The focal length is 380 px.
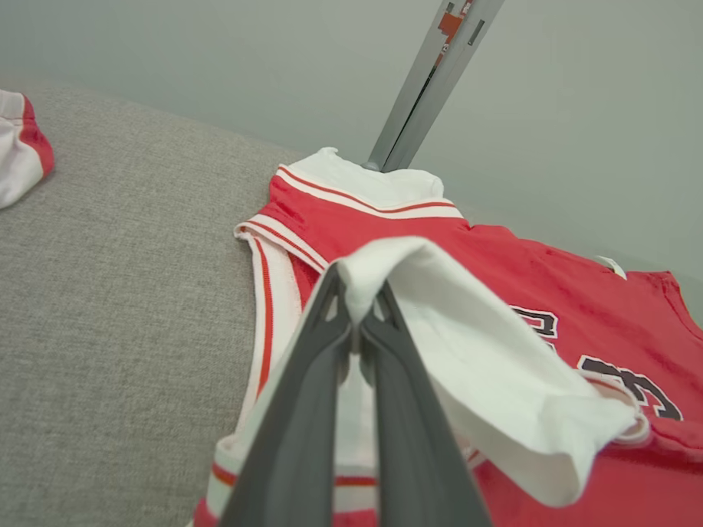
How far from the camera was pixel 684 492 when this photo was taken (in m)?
0.202

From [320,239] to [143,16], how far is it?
0.482 metres

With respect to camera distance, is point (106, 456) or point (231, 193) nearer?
point (106, 456)

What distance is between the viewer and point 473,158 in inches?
26.18

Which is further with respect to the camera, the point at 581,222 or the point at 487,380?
the point at 581,222

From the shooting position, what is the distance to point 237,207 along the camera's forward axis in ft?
0.743

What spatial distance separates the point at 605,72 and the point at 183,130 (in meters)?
0.635

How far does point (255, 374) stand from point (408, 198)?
20.0cm

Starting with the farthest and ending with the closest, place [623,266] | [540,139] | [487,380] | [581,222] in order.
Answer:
[581,222] > [540,139] > [623,266] > [487,380]

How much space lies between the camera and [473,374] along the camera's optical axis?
116 mm

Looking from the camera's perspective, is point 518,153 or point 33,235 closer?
point 33,235

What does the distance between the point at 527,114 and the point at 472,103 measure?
100 millimetres

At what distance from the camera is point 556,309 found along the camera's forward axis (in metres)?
0.272

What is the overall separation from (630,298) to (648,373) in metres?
0.090

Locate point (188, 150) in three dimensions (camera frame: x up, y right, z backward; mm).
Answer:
(80, -115, -257)

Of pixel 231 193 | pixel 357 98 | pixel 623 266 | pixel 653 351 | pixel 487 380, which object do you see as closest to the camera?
pixel 487 380

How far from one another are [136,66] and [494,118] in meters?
0.559

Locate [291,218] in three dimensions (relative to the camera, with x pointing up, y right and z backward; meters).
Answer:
(0.027, -0.036, -0.222)

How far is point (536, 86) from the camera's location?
580mm

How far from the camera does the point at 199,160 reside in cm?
25.3

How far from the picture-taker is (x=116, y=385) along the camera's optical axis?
0.134 metres

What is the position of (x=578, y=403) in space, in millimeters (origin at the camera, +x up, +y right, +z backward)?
(-46, 75, -123)

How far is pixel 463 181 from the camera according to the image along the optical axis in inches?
27.44
